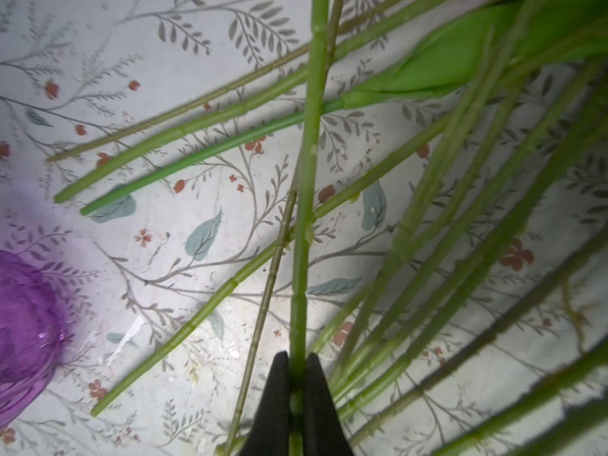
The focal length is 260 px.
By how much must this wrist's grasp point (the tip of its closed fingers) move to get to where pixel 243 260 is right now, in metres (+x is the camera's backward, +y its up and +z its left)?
(-0.048, 0.031, 0.031)

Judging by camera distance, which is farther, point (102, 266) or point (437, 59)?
point (102, 266)

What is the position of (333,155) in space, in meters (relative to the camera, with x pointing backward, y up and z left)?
(-0.131, 0.035, -0.015)

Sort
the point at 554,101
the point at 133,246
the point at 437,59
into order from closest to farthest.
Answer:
the point at 437,59 → the point at 554,101 → the point at 133,246

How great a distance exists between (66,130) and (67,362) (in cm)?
14.2

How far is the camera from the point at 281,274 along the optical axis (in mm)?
141

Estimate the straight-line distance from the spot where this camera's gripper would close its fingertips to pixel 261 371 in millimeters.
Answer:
63

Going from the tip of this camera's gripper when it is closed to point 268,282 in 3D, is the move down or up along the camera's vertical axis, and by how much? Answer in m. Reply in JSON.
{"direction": "up", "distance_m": 0.020}

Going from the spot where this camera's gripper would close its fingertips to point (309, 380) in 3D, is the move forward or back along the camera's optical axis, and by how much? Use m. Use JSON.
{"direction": "back", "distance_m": 0.018}

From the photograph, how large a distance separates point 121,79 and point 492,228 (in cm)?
21.4

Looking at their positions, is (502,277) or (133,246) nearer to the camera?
(502,277)

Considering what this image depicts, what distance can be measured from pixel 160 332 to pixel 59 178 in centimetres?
11.2

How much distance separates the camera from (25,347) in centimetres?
16.1

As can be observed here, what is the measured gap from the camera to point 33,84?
15.5 centimetres

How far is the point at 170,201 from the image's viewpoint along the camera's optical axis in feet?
0.482

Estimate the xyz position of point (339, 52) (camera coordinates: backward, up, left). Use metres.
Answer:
(-0.126, 0.082, -0.018)

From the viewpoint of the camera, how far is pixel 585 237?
118mm

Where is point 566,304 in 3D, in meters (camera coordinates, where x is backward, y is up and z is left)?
(-0.122, -0.033, -0.121)

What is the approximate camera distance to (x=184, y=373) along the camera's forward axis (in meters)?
0.155

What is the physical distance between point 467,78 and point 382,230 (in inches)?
2.66

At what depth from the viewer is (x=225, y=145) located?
137 millimetres

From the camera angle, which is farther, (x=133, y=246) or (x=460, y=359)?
(x=133, y=246)

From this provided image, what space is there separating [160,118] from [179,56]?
0.034 meters

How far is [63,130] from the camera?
154 mm

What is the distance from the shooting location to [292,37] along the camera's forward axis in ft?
0.425

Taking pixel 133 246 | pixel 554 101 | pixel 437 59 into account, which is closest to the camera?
pixel 437 59

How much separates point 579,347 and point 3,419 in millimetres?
302
